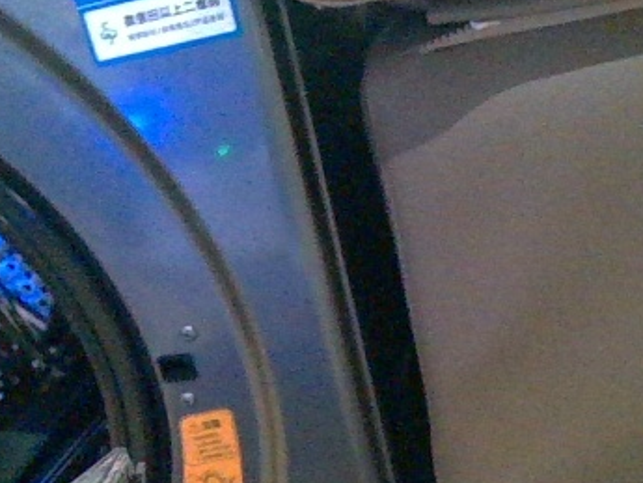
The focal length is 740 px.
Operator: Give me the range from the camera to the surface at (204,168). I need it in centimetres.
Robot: 33.5
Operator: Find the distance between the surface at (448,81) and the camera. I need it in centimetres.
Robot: 32.6
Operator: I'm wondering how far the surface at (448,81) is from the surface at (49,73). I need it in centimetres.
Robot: 17.2
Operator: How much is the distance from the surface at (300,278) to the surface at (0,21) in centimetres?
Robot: 16.8
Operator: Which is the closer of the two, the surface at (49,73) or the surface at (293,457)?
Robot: surface at (49,73)
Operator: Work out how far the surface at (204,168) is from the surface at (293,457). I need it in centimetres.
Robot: 15.7
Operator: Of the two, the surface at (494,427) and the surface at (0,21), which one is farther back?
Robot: surface at (494,427)
